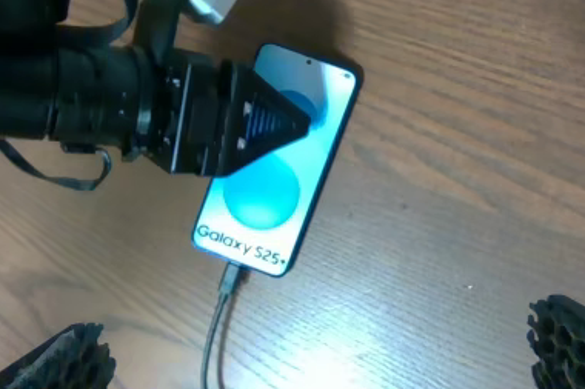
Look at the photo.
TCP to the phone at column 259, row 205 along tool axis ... 250 millimeters.
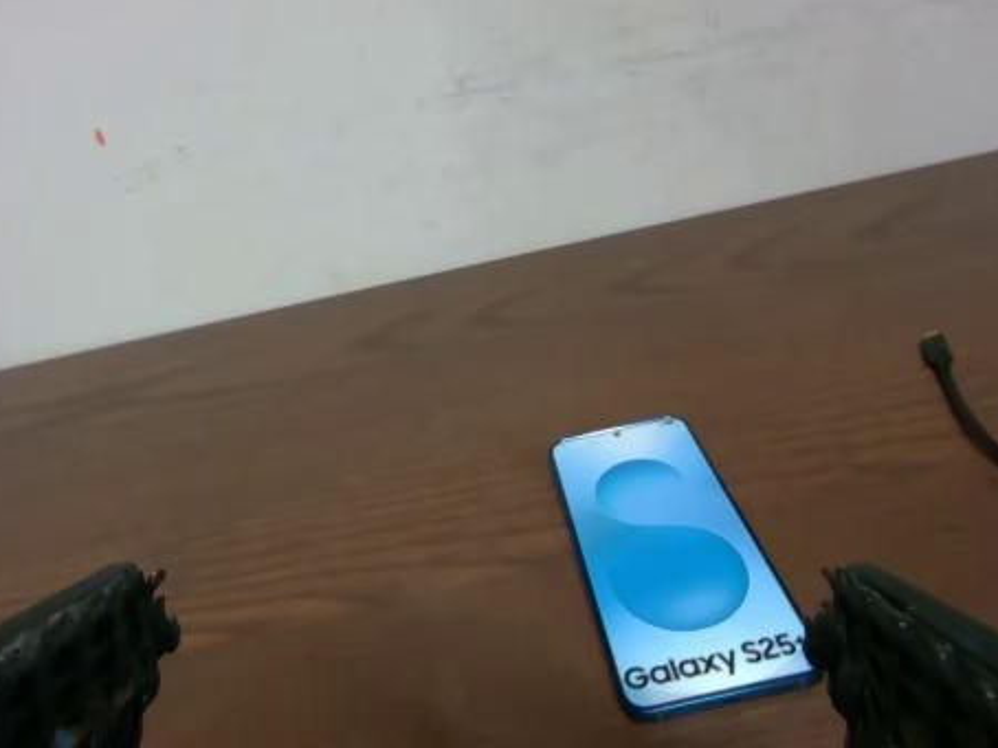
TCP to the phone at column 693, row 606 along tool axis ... 134 millimeters.
